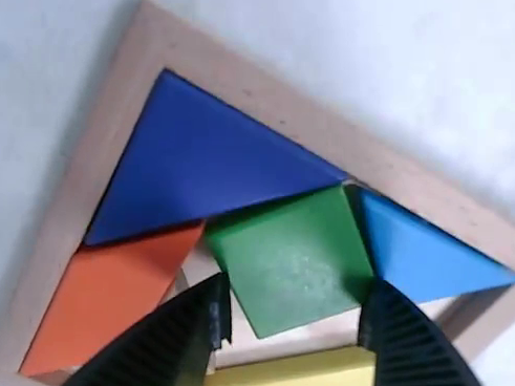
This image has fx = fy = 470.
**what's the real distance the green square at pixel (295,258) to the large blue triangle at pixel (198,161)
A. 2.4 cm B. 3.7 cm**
B

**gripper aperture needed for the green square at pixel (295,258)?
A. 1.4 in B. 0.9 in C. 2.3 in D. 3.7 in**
A

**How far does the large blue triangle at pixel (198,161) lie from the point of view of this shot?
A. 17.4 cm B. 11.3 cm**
B

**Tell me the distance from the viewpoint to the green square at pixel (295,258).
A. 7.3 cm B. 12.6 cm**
B

